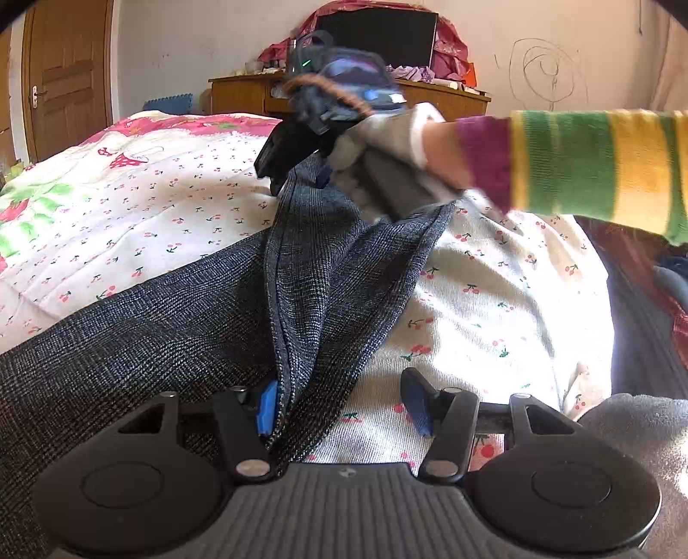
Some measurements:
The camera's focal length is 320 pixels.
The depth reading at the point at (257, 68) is 1.30 m.
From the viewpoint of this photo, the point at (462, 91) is 0.99 m away.
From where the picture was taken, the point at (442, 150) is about 0.20 m away.
